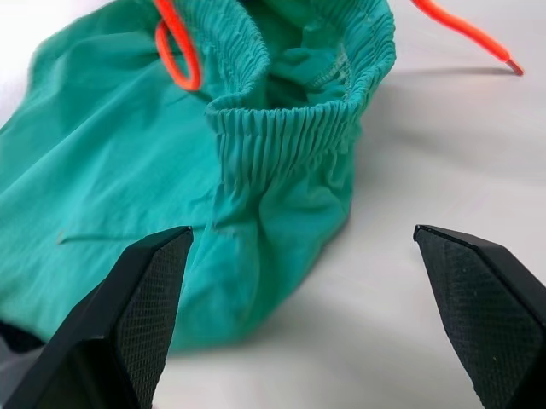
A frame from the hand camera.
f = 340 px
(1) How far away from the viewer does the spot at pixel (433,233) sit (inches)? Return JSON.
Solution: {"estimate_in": 3.7}
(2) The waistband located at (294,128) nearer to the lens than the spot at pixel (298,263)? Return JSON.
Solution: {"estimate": true}
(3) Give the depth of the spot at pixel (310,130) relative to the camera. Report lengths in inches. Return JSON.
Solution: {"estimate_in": 4.0}
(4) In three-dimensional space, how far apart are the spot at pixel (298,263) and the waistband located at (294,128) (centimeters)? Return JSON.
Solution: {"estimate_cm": 5.1}
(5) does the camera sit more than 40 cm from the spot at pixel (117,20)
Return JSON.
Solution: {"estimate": false}
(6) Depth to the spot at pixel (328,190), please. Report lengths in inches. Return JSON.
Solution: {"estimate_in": 5.1}
